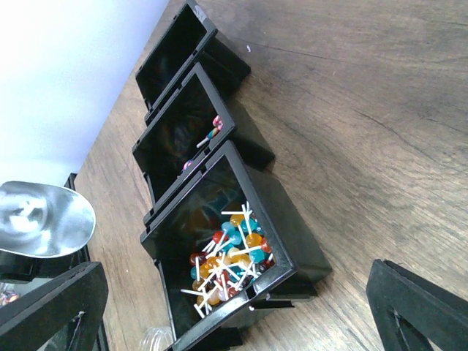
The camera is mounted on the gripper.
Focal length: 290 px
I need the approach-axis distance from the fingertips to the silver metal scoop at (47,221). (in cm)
approximately 13.0cm

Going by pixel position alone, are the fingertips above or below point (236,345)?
above

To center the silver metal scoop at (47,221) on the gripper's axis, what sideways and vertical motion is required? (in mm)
left 162mm and down 67mm

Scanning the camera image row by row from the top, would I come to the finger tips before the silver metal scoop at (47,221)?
no

